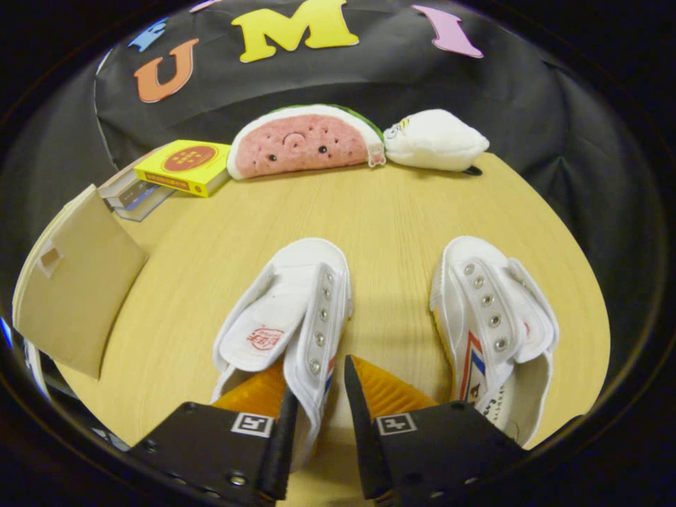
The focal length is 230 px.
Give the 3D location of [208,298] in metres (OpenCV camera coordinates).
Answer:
(-0.141, 0.056, 0.214)

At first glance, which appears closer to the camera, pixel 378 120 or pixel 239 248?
pixel 239 248

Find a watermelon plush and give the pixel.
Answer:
[303,142]

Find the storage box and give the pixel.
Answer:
(76,289)

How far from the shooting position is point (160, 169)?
34.9 cm

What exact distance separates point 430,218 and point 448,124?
215mm

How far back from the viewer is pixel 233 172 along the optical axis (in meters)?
0.38

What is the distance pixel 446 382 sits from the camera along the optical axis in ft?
0.43

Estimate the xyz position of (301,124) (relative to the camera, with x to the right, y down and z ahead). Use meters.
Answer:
(-0.060, -0.251, 0.320)

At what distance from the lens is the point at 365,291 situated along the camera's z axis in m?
0.20

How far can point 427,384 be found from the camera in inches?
5.22

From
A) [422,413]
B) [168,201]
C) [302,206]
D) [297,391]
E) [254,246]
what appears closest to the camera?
[422,413]

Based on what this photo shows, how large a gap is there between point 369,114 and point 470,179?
0.36m

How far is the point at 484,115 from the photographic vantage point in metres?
0.45

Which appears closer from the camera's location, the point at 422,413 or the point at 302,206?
the point at 422,413

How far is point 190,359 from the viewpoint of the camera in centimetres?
15.8

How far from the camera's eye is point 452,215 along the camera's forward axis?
0.28 meters

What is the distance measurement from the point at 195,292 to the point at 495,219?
1.340ft

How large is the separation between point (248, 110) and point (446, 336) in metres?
0.75
